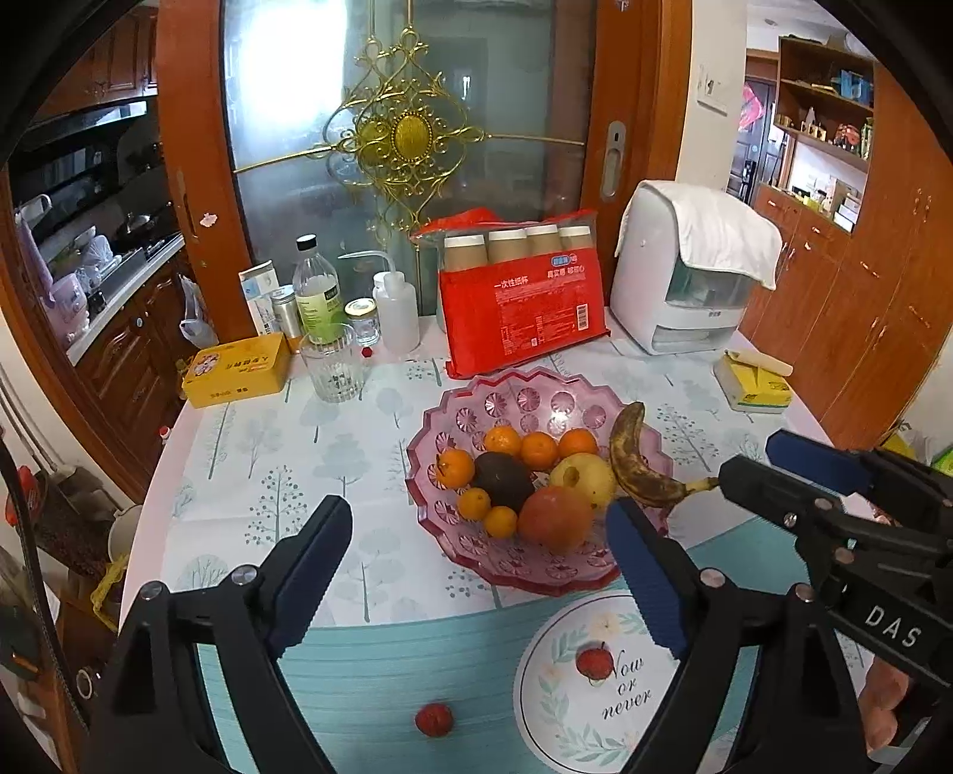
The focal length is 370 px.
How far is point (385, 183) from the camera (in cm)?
51.2
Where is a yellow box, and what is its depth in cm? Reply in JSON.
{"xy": [249, 367], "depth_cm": 48.6}
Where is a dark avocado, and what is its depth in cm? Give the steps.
Pixel: (504, 477)
Edge pixels: (489, 496), (516, 458)
Apparent size = √((516 - 489)² + (496 - 458)²) = 47 px
Actual size ≈ 4.7 cm
Depth = focal length × actual size / apparent size = 370 × 4.7 / 47 = 37.0 cm
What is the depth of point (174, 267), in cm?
115.0
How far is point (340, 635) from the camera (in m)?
0.283
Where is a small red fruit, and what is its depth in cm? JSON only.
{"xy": [594, 662], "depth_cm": 24.7}
